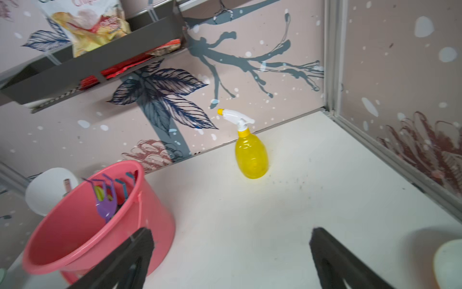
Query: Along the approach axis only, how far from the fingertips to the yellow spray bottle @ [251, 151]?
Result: Close to 11.6 in.
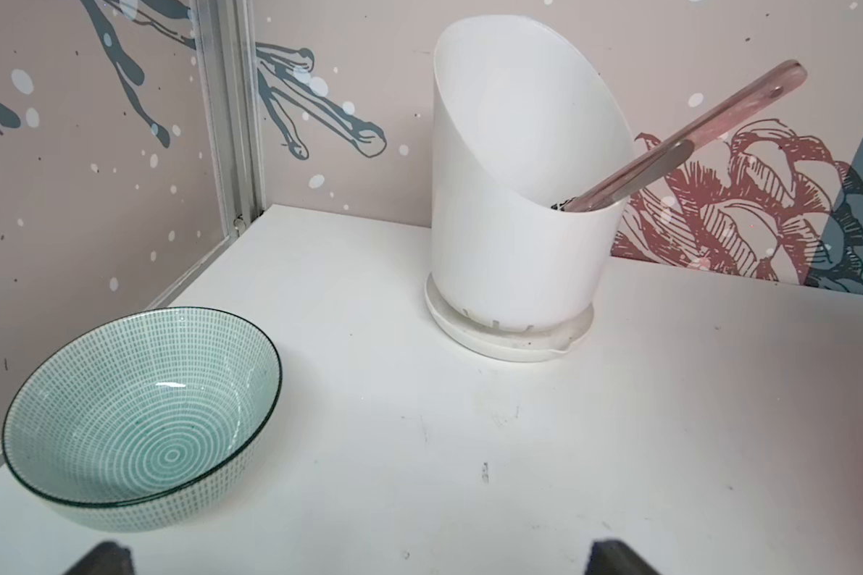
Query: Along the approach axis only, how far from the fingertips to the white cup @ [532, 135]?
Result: Close to 11.0 in.
